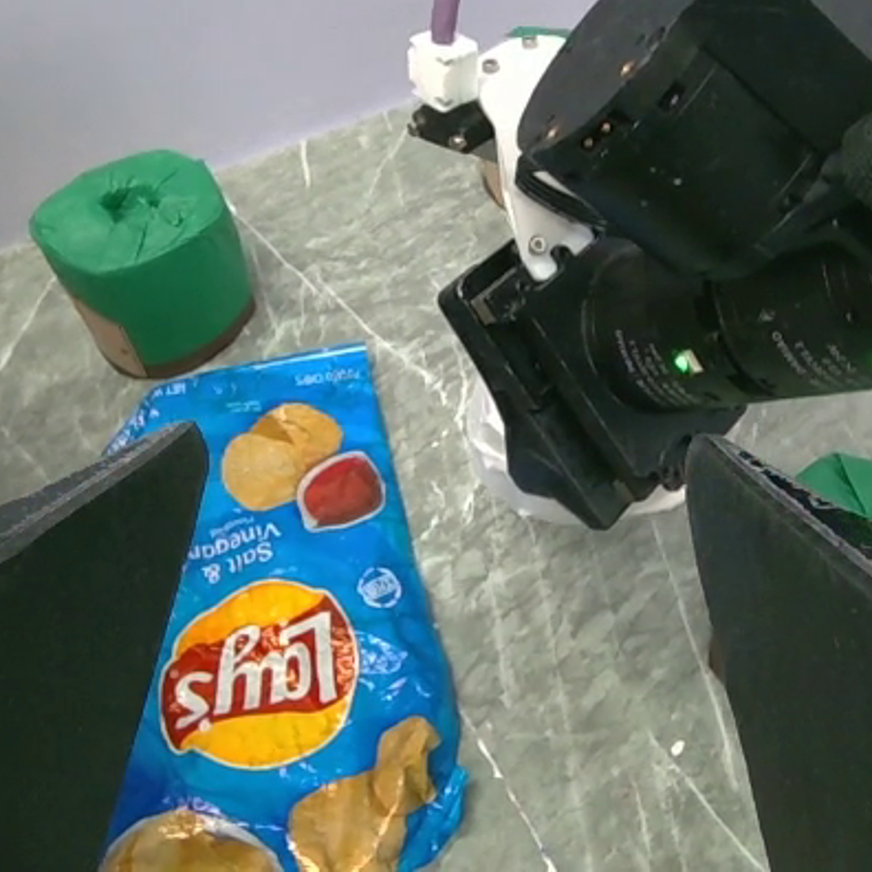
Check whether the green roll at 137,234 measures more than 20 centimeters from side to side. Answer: Nope
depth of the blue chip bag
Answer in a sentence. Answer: That's 42.5 centimeters.
